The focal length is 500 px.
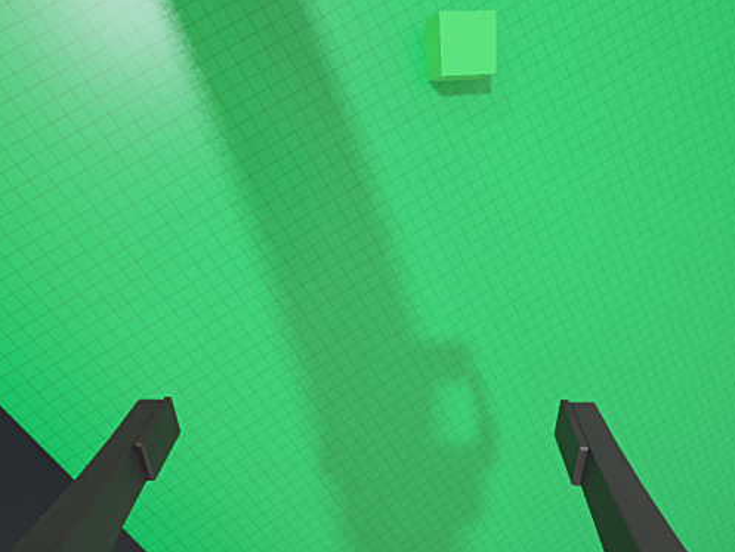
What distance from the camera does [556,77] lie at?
16.17 inches

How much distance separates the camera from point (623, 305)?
479 mm

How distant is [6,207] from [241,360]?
194 millimetres

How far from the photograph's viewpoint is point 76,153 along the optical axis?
1.172 ft

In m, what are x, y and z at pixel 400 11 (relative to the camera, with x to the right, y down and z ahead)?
(0.025, -0.196, 0.375)

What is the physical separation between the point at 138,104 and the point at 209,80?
51mm

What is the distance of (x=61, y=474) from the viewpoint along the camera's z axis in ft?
1.722

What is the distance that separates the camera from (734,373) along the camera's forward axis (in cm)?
53.0

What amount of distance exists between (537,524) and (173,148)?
0.503 metres

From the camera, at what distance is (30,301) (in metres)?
0.374

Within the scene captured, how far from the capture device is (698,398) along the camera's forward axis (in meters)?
0.528

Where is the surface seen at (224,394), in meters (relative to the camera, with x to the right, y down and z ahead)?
(-0.117, 0.098, 0.420)

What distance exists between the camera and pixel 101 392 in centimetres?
40.0

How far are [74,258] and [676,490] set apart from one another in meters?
0.645
